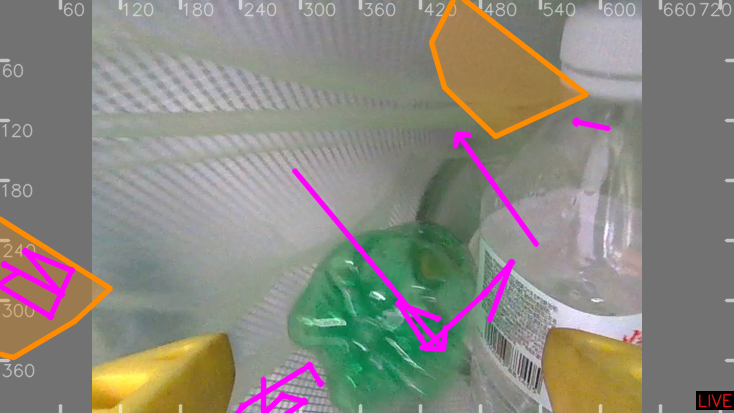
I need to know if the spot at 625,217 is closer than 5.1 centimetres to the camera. nope
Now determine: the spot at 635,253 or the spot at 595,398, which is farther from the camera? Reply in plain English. the spot at 635,253
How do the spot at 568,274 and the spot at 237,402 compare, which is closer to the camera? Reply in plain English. The spot at 568,274, it seems.
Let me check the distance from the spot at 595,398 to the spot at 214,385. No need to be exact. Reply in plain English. Approximately 7 centimetres.
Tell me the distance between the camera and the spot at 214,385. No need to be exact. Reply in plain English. Somewhere near 9 centimetres.
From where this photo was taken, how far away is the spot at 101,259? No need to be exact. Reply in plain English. The camera is 15 centimetres from the spot at 101,259.
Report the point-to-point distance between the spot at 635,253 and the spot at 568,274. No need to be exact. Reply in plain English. Just about 2 centimetres.
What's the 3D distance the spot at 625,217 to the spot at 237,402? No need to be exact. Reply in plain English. They're about 16 centimetres apart.
